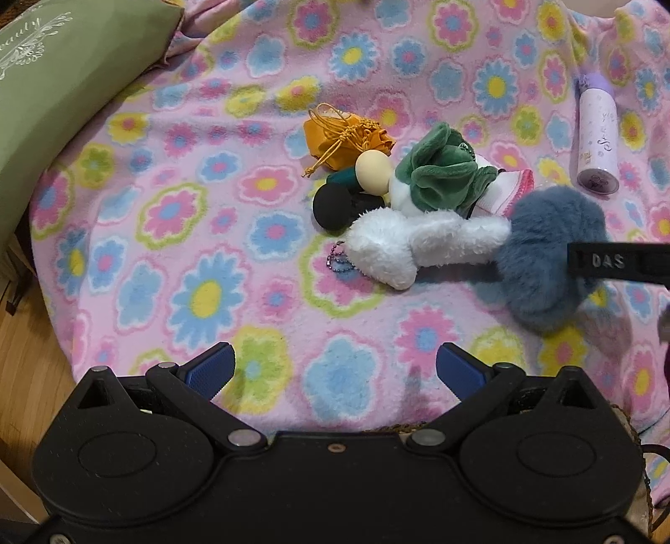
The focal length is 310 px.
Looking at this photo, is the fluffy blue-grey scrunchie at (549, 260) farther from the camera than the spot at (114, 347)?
no
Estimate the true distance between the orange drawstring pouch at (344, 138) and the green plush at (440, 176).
roughly 97 millimetres
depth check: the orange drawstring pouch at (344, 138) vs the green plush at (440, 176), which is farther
the orange drawstring pouch
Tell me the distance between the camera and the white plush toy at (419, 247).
roughly 188 millimetres
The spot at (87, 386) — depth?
roughly 67 millimetres
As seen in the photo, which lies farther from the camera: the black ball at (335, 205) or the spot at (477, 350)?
the black ball at (335, 205)
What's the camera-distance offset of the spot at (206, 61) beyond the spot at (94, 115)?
roughly 90 millimetres
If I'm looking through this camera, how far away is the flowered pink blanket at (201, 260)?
roughly 230 millimetres
